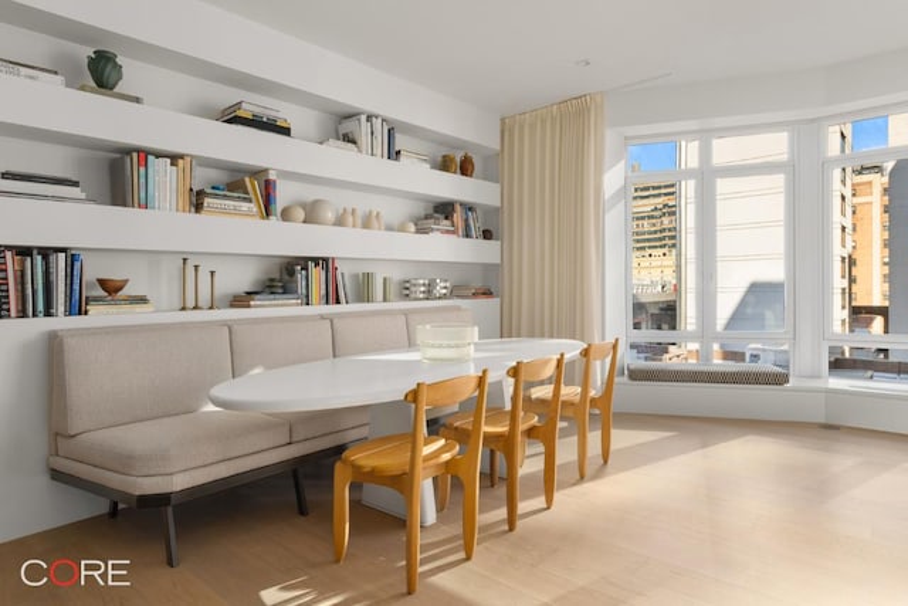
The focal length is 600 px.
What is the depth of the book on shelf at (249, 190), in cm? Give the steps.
Endpoints: (227, 182), (267, 217)
Actual span ≈ 32.0 cm
Span in pixels = sqrt((267 - 227)^2 + (217 - 182)^2) = 53 px
Depth = focal length * actual span / span in pixels = 600 * 32.0 / 53 = 362.3 cm
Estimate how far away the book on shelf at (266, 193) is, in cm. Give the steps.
Endpoints: (263, 169), (278, 217)
Actual span ≈ 31.1 cm
Span in pixels = sqrt((278 - 263)^2 + (217 - 169)^2) = 50 px
Depth = focal length * actual span / span in pixels = 600 * 31.1 / 50 = 373.2 cm
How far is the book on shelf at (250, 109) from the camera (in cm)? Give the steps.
Endpoints: (220, 113), (281, 113)
Actual span ≈ 36.2 cm
Span in pixels = 281 - 220 = 61 px
Depth = focal length * actual span / span in pixels = 600 * 36.2 / 61 = 356.1 cm
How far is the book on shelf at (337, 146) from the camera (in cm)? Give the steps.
Endpoints: (321, 143), (358, 150)
Actual span ≈ 26.3 cm
Span in pixels = sqrt((358 - 321)^2 + (150 - 143)^2) = 38 px
Depth = focal length * actual span / span in pixels = 600 * 26.3 / 38 = 415.3 cm
